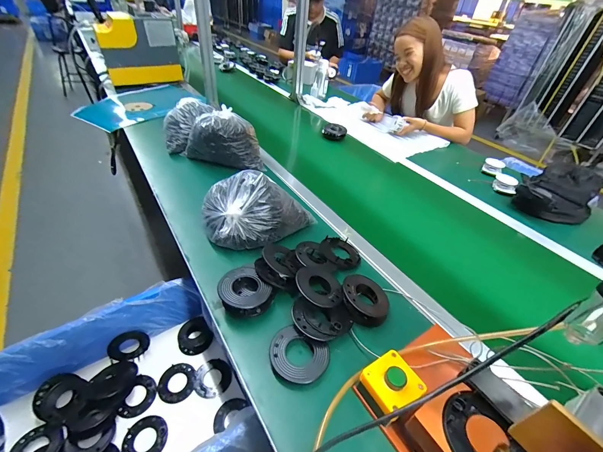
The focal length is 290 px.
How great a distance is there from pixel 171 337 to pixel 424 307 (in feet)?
2.259

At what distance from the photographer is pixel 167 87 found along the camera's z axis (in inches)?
56.07

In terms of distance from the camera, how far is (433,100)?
1233 millimetres

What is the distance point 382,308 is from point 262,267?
0.241 metres

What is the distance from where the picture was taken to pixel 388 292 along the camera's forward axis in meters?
0.590

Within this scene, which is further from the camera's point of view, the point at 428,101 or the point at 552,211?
the point at 428,101

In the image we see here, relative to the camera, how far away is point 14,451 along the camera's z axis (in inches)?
23.69

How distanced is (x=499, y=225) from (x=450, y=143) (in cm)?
40.9

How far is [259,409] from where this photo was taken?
411 millimetres

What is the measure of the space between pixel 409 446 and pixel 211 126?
2.708 feet

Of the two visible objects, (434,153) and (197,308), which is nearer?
(197,308)

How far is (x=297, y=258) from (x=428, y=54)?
40.75 inches

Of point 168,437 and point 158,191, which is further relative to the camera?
point 158,191

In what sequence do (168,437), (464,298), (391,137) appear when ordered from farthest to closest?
(391,137)
(464,298)
(168,437)

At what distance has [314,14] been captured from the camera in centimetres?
185.0

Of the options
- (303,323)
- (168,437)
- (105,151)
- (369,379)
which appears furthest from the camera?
(105,151)

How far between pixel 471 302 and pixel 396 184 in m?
0.541

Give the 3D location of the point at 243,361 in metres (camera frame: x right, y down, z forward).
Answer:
(-0.097, 0.225, 0.473)

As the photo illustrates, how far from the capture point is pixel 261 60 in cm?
198.2

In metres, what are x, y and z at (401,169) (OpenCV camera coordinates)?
(0.423, -0.238, 1.206)

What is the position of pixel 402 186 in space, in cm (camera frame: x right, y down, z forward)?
(43.1, -16.9, 121.3)

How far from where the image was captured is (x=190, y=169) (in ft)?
2.975

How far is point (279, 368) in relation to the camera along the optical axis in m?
0.442
